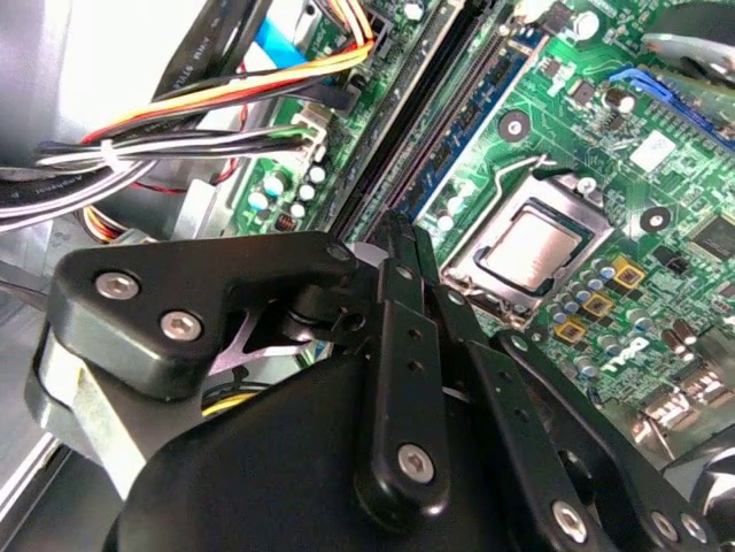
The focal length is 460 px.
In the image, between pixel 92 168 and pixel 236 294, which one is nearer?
pixel 236 294

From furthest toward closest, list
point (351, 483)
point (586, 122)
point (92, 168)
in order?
point (586, 122) → point (92, 168) → point (351, 483)

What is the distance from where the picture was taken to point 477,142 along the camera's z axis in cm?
17.6

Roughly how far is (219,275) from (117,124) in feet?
0.23

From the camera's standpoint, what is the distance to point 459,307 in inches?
5.06

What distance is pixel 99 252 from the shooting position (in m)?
0.08

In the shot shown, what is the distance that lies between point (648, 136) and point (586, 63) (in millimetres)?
39

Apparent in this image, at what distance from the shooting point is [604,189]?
0.18 metres

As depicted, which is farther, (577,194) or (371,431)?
(577,194)

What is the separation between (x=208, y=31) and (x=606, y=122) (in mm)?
142

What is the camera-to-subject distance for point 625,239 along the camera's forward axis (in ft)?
0.64

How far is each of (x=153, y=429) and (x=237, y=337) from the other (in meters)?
0.04

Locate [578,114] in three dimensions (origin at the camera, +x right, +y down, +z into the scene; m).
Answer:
(0.079, -0.059, 0.168)

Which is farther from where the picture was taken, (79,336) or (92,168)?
(92,168)

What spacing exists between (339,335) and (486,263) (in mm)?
108

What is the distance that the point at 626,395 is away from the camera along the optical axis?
24.5 cm

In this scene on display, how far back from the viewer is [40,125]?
0.649ft

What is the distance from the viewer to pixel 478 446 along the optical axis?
0.09 m

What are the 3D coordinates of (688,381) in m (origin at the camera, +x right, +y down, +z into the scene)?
(0.168, 0.057, 0.234)

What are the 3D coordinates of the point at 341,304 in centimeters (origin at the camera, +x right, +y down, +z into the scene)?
(-0.6, 0.8, 11.2)

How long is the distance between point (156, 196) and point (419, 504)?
0.19m

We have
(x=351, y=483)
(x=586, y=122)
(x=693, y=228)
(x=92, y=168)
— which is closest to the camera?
(x=351, y=483)

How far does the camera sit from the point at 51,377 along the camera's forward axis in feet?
0.26
